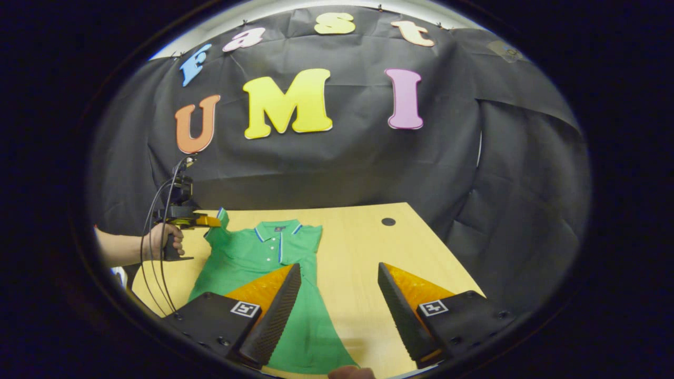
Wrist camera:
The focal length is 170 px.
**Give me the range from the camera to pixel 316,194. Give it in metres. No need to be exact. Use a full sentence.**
Pixel 316,194 has a depth from the camera of 0.69 metres.

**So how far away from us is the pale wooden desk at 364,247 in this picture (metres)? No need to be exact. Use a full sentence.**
The pale wooden desk at 364,247 has a depth from the camera of 0.49 metres.

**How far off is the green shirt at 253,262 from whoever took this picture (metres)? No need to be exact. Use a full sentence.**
The green shirt at 253,262 appears at a camera distance of 0.40 metres.

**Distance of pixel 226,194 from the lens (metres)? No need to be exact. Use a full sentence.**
The camera is separated from pixel 226,194 by 0.66 metres.

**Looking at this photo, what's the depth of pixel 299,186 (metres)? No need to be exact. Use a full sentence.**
Pixel 299,186 appears at a camera distance of 0.67 metres.

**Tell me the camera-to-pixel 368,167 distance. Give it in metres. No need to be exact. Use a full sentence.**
From the lens, pixel 368,167 is about 0.65 metres away.

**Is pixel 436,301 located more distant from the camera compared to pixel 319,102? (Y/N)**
N.

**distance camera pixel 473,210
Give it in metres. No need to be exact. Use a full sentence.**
The distance between the lens and pixel 473,210 is 0.65 metres.

